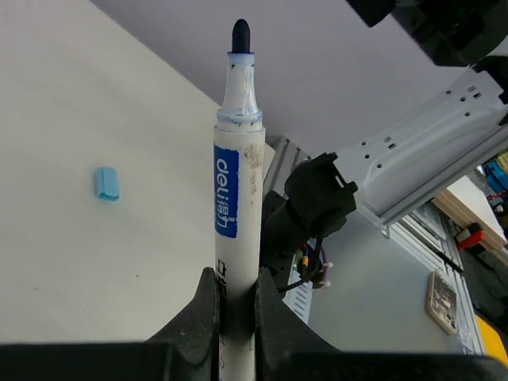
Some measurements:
distance camera to the light blue cap: 41.8 centimeters
distance camera to the white-barrelled pen: 10.5 centimeters
width (the light blue cap): 2.6 centimeters
Euclidean distance the white-barrelled pen at (237, 182) to the light blue cap at (106, 184): 34.9 centimeters
